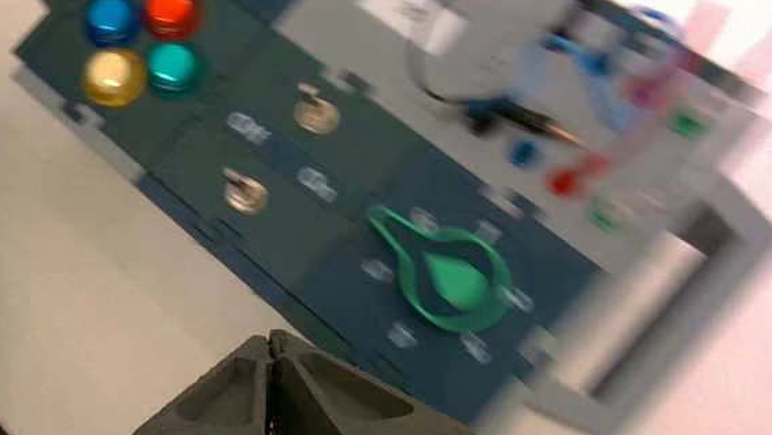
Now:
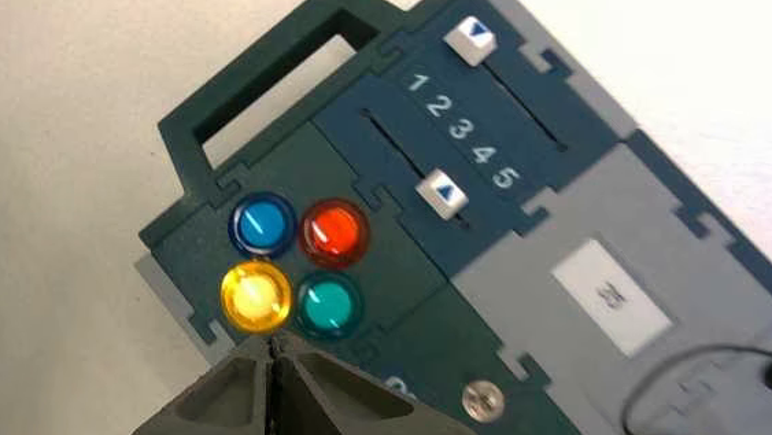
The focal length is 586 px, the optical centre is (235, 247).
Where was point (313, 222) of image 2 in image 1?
[152, 7]
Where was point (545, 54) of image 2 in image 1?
out of view
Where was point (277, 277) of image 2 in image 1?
[129, 57]
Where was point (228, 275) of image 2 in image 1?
[88, 65]
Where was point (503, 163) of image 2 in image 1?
out of view
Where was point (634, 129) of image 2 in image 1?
out of view
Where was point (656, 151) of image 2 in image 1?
out of view
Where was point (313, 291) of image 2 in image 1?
[157, 54]
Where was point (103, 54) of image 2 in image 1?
out of view
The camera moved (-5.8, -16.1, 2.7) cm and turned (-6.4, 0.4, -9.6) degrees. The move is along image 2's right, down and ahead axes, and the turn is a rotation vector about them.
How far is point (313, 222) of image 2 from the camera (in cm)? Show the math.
In image 1: (152, 7)
Lens distortion: small
Corrected for the turn = (152, 7) rotated by (6.4, -0.4, 9.6) degrees = (192, -85)
Parallax in y = -85 - 222 = -307 px
Pixels from centre = -85 - 247 = -332 px
Depth = (focal length * move down - pixels from centre * move ahead) / parallax = (586 * (-16.1) - (-332) * 2.7) / (-307) = (-9434.6 - (-896.4)) / (-307) = -8538.2 / (-307) = 27.8 cm
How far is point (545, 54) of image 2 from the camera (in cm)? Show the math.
In image 1: out of view, so can't triangulate
Estimated depth ~ 27.0 cm
